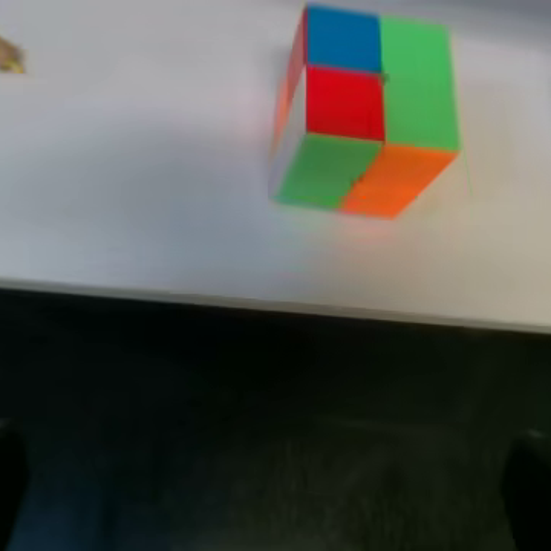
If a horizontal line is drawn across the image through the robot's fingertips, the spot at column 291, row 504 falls below it.
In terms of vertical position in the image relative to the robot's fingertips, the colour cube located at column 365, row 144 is further up.
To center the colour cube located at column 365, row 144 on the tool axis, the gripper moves 28 millimeters right and 38 millimeters up.
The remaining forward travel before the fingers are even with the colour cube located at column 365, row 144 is 80 millimeters.
